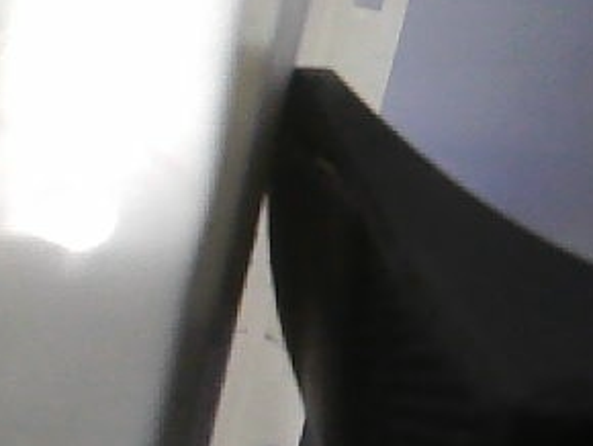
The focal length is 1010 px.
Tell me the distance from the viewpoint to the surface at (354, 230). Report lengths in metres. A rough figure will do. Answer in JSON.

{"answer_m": 0.09}

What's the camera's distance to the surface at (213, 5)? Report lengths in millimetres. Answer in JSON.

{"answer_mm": 95}

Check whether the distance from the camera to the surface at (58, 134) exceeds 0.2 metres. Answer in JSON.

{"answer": false}

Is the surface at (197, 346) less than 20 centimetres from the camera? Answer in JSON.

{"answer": true}

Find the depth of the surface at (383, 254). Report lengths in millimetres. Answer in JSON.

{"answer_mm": 82}

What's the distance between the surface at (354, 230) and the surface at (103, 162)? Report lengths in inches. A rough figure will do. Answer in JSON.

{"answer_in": 1}

